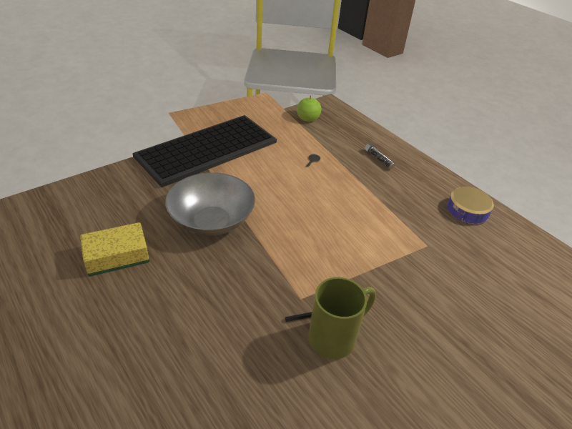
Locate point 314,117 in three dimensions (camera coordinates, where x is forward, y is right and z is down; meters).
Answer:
(1.184, 0.070, -0.242)

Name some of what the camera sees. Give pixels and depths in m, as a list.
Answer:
- can (470, 205): 0.943 m
- bolt (378, 155): 1.088 m
- keyboard (202, 149): 1.059 m
- sponge (114, 249): 0.791 m

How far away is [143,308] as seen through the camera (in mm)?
754

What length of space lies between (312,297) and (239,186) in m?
0.276

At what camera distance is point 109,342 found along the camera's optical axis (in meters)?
0.705

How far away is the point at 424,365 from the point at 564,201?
7.074ft

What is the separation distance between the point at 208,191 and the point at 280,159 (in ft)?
0.693

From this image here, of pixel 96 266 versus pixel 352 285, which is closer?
pixel 352 285

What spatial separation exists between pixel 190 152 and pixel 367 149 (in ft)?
1.327

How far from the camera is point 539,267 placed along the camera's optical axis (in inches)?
34.49

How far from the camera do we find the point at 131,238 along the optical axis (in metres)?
0.812

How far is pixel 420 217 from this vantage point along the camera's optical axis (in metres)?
0.962

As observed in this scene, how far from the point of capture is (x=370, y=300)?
72.5cm

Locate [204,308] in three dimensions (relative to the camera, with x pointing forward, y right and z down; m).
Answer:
(0.761, -0.131, 0.151)

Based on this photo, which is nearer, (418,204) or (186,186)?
(186,186)

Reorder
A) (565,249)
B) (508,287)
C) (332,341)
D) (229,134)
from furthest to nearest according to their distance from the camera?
(229,134) → (565,249) → (508,287) → (332,341)

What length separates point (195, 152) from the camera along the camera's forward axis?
3.443 feet

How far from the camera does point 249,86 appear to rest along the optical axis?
7.330ft
